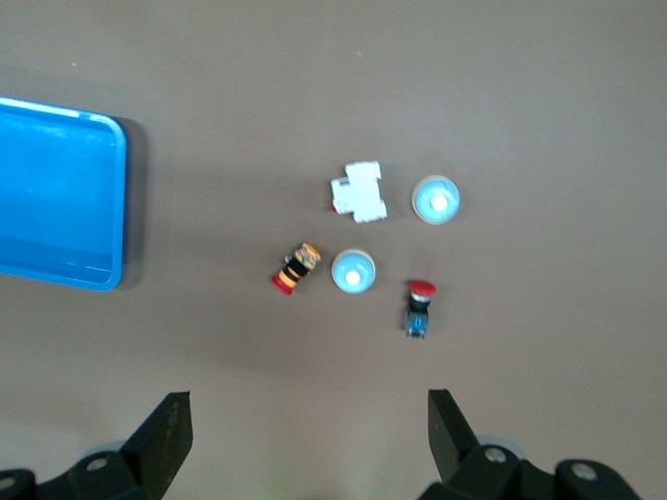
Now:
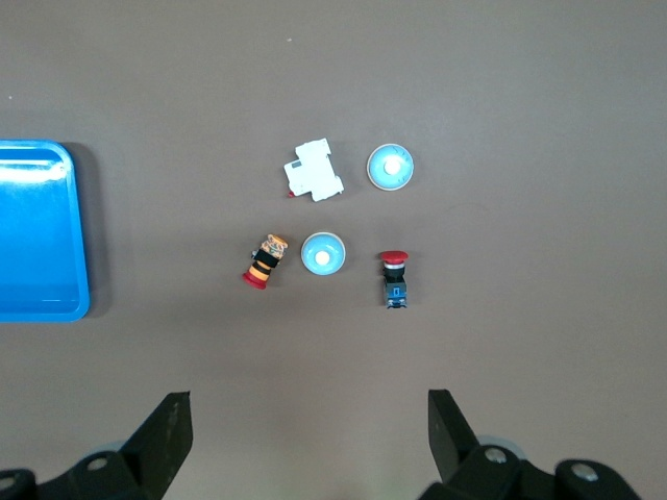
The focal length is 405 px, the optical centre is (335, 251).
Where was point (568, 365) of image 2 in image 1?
[570, 419]
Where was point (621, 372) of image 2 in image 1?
[622, 437]
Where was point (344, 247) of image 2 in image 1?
[375, 269]
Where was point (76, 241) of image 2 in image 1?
[117, 217]
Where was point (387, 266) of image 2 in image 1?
[413, 295]
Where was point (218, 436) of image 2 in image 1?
[221, 420]
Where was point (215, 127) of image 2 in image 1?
[269, 129]
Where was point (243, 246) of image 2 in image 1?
[276, 249]
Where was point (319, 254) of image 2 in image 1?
[350, 273]
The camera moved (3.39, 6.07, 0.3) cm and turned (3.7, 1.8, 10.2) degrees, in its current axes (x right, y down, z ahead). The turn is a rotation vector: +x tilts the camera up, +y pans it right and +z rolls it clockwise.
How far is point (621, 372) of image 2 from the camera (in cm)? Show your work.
Match in image 1: (622, 437)
Lens distortion: small
Without the rotation = (622, 437) rotated by (-3.7, -1.8, -10.2) degrees = (642, 411)
Parallax in y = 411 − 372 = 39 px
Pixels from centre = 411 − 251 = 160 px
Depth = (focal length × move down − pixels from centre × move ahead) / parallax = (405 × 6.07 − 160 × 0.3) / 39 = (2458.35 − 48) / 39 = 2410.35 / 39 = 61.8 cm
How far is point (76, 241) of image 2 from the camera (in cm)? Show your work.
Match in image 1: (117, 217)
Lens distortion: small
Without the rotation = (117, 217) rotated by (-3.7, -1.8, -10.2) degrees = (100, 284)
Parallax in y = 284 − 241 = 43 px
Pixels from centre = 284 − 251 = 33 px
Depth = (focal length × move down − pixels from centre × move ahead) / parallax = (405 × 6.07 − 33 × 0.3) / 43 = (2458.35 − 9.9) / 43 = 2448.45 / 43 = 56.9 cm
